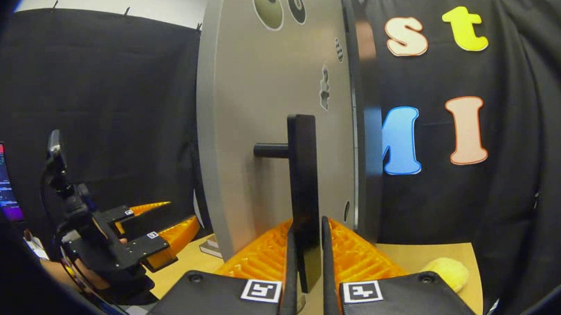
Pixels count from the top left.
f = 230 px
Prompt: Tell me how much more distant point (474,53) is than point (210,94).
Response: about 43.0 cm

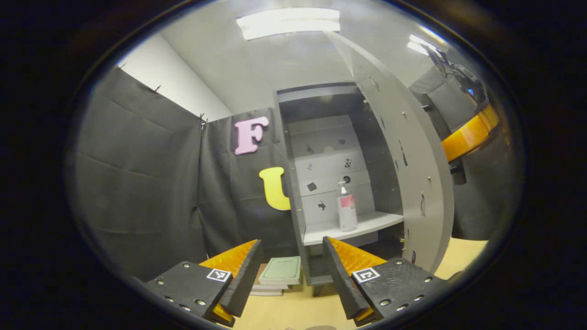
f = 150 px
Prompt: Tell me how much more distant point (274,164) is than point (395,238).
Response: about 61.1 cm

